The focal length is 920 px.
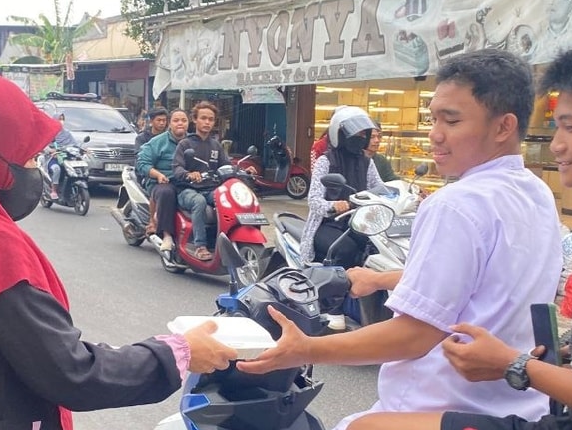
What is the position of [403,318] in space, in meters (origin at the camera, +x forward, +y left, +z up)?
(2.10, -0.27, -0.24)

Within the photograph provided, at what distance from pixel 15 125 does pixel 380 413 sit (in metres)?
1.05

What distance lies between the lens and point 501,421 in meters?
2.02

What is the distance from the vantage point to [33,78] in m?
32.1

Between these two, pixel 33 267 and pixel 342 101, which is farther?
pixel 342 101

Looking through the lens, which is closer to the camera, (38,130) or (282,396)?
(38,130)

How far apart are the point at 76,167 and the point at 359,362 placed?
42.4 feet

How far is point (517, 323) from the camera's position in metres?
2.16

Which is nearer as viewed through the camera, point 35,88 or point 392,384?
point 392,384

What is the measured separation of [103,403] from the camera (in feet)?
6.06

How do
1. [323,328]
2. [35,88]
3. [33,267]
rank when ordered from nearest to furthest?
[33,267] → [323,328] → [35,88]

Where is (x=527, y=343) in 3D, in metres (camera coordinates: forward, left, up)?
(2.20, -0.57, -0.30)

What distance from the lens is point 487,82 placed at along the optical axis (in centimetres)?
226

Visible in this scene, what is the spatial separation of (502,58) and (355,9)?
9.37 meters

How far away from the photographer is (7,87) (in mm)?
1897

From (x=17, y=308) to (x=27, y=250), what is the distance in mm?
127

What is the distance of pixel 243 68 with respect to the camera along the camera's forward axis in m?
14.2

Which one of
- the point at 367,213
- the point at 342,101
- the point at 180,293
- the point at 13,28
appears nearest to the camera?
the point at 367,213

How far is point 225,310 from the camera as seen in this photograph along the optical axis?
2.72 m

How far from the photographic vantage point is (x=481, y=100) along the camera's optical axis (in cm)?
227

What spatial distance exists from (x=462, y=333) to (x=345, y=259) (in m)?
4.75

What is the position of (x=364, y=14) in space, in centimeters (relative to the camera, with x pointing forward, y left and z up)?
(1123, -93, 237)

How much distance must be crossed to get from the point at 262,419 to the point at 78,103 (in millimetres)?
16067
